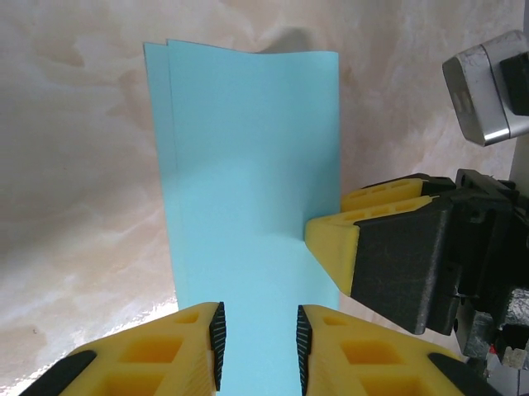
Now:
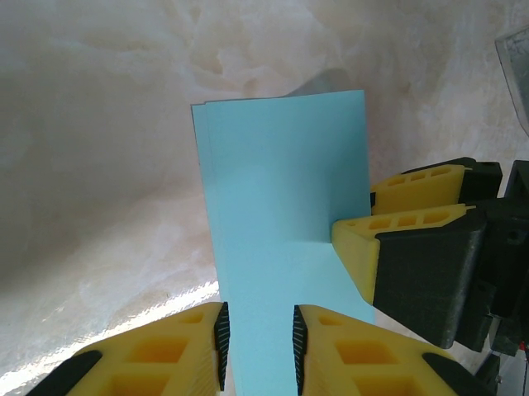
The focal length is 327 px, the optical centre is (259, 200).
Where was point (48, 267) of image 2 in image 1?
out of view
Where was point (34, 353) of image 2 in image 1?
out of view
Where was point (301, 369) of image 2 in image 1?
on the gripper
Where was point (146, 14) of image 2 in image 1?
out of view
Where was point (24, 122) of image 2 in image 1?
out of view
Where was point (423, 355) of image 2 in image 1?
on the gripper
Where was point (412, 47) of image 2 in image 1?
[349, 27]
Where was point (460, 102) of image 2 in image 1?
[417, 86]
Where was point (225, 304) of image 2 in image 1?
on the gripper
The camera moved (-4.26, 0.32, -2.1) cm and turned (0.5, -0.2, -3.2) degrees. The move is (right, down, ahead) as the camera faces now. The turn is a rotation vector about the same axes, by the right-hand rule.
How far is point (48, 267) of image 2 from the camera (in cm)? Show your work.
Same point in image 1: out of view, so can't triangulate
Depth by eye ≈ 10.5 cm
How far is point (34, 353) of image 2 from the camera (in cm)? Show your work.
Same point in image 1: out of view, so can't triangulate
Depth by eye ≈ 10.5 cm
